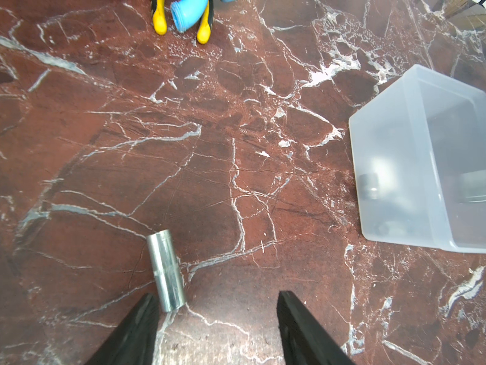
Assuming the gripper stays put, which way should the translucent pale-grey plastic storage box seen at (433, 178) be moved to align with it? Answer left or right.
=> left
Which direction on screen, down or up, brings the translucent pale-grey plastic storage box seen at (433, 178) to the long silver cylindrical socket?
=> down
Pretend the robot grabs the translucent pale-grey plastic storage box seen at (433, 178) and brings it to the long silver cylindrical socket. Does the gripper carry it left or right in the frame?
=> left
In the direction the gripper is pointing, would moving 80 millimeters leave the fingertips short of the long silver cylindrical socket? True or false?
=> false
